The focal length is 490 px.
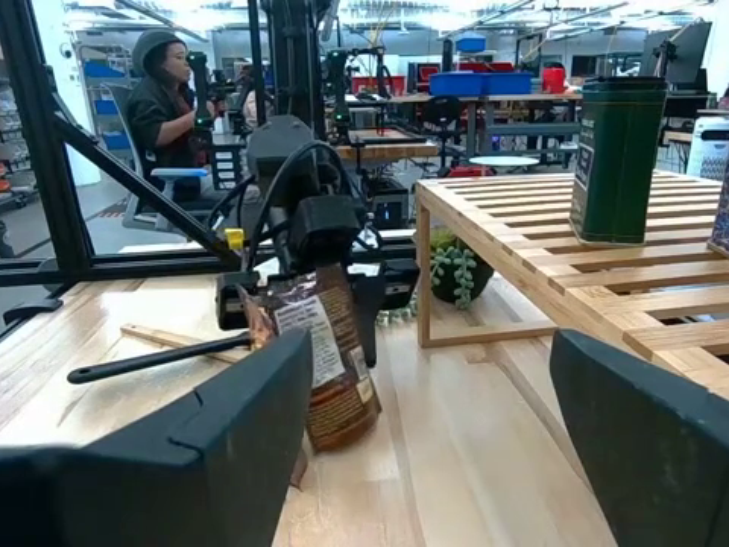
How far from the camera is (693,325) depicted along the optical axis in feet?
0.54

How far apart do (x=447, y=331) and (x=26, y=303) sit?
0.54m

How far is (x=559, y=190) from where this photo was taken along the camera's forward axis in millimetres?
383

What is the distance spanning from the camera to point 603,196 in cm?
24.0

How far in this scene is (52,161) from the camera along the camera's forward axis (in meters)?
0.68

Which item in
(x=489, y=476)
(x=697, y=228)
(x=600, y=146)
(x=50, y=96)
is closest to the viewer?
(x=600, y=146)

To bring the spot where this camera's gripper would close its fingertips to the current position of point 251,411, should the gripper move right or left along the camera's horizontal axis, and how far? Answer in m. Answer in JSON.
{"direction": "left", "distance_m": 0.032}

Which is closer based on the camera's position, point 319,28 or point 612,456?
point 612,456

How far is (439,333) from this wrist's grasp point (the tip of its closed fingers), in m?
0.42

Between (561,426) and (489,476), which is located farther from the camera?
(561,426)

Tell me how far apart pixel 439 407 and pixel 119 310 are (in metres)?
0.44

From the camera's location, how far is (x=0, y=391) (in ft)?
1.55

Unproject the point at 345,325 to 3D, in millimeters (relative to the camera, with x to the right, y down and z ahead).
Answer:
(-13, 37, 352)

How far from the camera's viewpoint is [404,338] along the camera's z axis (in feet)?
1.75

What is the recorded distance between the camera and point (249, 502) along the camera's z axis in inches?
2.88

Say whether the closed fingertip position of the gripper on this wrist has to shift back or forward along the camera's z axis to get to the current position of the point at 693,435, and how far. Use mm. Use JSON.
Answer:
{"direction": "back", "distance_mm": 46}

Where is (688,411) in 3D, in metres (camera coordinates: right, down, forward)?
(0.045, 0.019, 0.067)

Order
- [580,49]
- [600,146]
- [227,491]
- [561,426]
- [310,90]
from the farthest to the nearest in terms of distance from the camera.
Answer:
[580,49], [310,90], [561,426], [600,146], [227,491]

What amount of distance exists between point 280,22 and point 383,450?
40.9 cm

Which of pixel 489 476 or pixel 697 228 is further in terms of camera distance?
pixel 489 476

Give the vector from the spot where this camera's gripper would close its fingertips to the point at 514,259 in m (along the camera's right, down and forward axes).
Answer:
(0.060, -0.026, 0.143)

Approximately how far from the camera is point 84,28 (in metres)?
3.79

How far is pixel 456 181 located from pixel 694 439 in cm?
39.5

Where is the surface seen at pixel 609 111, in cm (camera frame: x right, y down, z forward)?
(11.4, -7.5, 22.4)

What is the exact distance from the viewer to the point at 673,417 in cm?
6.6

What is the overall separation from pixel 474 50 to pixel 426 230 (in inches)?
151.82

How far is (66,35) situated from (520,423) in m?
4.21
